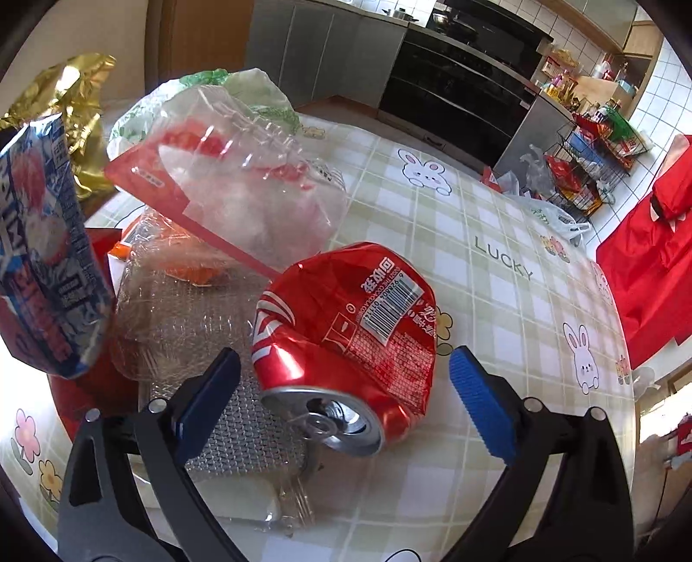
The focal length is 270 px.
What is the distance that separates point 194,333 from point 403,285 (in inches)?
4.55

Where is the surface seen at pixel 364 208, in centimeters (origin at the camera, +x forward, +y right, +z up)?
(24.7, 1.7, 6.5)

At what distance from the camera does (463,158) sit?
1622mm

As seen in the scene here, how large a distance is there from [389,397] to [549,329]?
0.246m

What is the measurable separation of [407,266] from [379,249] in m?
0.018

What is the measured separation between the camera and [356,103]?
163.7cm

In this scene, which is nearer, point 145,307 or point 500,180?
point 145,307

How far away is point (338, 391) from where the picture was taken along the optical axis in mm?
82

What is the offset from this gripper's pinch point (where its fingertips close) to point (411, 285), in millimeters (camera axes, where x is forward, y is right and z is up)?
(9, 33, 32)

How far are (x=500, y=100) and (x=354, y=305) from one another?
183.4 centimetres

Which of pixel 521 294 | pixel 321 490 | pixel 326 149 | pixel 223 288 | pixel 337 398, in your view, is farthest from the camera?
pixel 326 149

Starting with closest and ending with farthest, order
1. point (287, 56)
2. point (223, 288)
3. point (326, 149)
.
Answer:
point (223, 288) < point (326, 149) < point (287, 56)

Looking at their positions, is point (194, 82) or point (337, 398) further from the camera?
point (194, 82)

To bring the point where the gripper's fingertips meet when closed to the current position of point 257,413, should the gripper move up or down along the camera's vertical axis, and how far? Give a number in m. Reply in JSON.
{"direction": "down", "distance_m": 0.029}

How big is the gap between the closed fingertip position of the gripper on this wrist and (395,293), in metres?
0.037

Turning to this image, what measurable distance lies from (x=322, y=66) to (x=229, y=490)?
1776 millimetres

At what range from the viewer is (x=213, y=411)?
7.7cm

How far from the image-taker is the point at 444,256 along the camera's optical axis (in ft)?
0.781

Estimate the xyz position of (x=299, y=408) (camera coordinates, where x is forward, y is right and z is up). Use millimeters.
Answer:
(89, -18, -49)

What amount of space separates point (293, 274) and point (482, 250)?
224 millimetres

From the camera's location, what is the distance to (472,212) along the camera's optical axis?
30.4 cm

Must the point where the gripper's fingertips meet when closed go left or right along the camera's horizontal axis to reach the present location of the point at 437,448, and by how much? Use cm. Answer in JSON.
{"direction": "right", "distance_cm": 5.6}

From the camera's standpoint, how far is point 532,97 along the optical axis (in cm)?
105.6

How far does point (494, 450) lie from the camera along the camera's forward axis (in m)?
0.062

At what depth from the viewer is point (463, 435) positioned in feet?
0.471

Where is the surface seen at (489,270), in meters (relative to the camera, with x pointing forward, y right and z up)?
(0.246, 0.146, 0.006)

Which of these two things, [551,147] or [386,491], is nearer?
[386,491]
